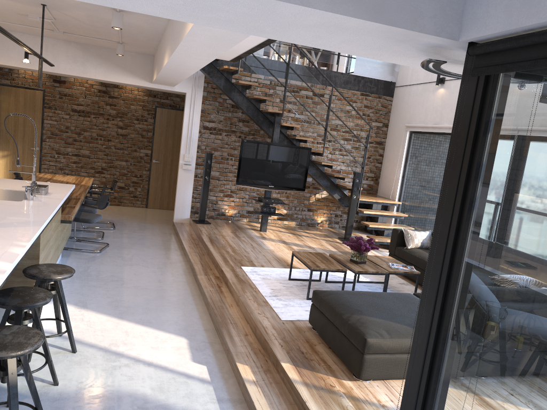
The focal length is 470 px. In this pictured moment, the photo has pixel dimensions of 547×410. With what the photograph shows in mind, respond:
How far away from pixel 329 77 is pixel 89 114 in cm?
472

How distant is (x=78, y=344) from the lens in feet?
12.3

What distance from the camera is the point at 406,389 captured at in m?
2.13

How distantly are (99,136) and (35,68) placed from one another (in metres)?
2.22

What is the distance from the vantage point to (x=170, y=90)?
26.3ft

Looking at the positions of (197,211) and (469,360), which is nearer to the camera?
(469,360)

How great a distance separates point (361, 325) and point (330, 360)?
0.42 m

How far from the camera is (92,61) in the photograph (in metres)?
7.55

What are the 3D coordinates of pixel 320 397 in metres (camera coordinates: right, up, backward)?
(0.30, -1.20, -3.05)

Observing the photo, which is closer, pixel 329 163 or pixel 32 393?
pixel 32 393

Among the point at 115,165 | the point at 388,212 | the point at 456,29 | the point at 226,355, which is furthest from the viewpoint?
the point at 115,165

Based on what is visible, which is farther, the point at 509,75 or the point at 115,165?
the point at 115,165

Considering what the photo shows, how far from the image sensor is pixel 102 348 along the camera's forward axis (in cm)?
374

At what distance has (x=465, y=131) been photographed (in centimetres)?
189

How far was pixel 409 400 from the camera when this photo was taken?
6.93 feet

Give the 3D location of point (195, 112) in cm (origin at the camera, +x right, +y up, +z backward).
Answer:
(-134, 173, -817)

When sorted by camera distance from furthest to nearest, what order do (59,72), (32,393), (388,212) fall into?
1. (388,212)
2. (59,72)
3. (32,393)

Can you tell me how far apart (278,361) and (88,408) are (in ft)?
4.31

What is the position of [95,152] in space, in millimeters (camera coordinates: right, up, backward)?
(-3550, 1187, -9467)

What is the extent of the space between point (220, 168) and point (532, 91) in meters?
7.08

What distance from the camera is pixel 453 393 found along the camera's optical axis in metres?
1.90

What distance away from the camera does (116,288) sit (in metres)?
5.10

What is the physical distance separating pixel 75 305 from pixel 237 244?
2.83 metres
